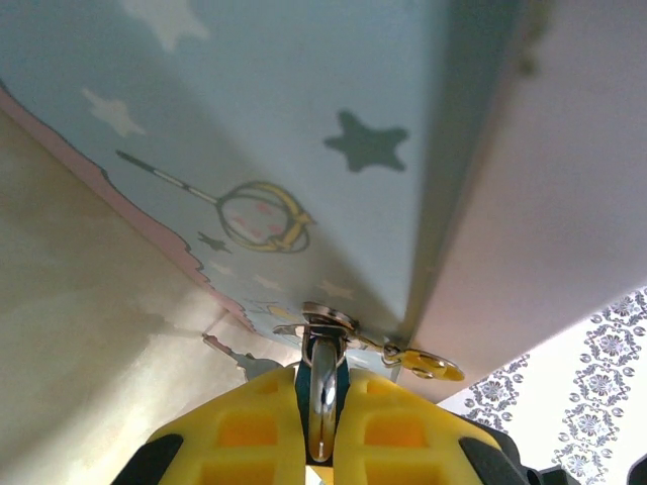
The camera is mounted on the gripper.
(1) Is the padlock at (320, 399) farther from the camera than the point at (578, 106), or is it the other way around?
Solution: The padlock at (320, 399)
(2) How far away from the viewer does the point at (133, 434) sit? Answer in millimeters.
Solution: 103 millimeters
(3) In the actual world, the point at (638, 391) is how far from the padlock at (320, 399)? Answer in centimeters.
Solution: 69 centimeters
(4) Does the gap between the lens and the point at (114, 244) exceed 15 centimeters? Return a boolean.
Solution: False
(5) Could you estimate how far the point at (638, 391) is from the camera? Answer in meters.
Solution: 0.56 meters
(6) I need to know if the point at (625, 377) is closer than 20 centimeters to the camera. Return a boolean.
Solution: False
